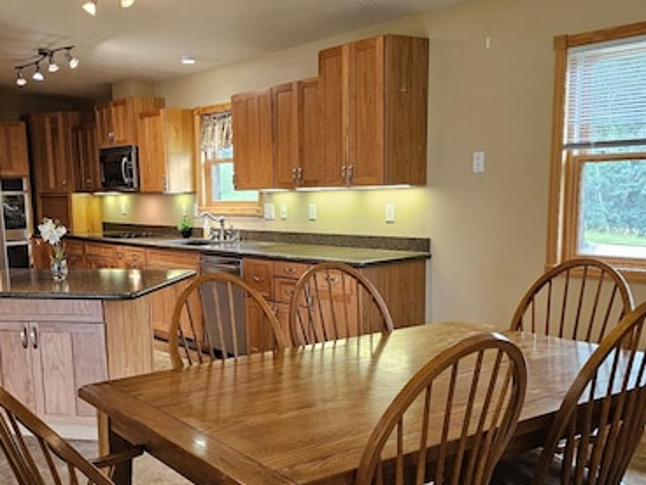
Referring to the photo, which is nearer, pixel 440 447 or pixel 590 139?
pixel 440 447

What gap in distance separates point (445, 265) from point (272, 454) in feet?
10.7

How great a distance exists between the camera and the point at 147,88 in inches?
270

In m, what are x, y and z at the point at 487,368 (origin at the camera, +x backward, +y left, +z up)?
(-2.15, -0.49, -0.38)

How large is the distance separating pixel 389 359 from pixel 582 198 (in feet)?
6.80

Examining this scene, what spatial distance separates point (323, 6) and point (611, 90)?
1693 mm

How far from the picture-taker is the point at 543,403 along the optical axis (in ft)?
6.18

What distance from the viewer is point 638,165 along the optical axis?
3737 millimetres

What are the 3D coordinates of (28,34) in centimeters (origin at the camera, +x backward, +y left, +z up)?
(-520, 219, 155)

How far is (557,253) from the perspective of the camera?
3.98 meters

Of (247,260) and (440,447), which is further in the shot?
(247,260)

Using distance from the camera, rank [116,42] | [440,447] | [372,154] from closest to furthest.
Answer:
1. [440,447]
2. [372,154]
3. [116,42]

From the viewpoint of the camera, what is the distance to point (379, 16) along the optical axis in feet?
15.3

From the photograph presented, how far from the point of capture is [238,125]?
5.55 m

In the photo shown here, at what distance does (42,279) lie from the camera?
362 cm

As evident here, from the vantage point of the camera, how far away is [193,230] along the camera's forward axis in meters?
6.52

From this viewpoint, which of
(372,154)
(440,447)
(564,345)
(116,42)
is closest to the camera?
(440,447)

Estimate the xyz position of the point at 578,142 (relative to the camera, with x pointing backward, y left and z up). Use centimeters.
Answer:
(-392, -130, 50)

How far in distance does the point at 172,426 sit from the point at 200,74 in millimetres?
5175

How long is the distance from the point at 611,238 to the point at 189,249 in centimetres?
300

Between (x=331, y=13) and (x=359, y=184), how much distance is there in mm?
1066

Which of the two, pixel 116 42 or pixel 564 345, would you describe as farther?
pixel 116 42

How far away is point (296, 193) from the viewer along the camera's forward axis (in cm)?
556
